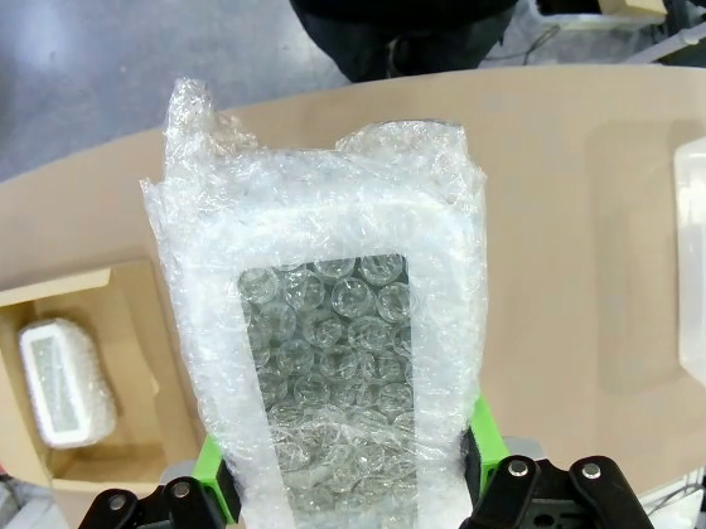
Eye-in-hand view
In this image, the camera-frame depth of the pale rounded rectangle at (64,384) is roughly 42 centimeters.
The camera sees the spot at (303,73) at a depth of 129 centimeters.
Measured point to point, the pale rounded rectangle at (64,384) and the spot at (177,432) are 14 centimeters apart.
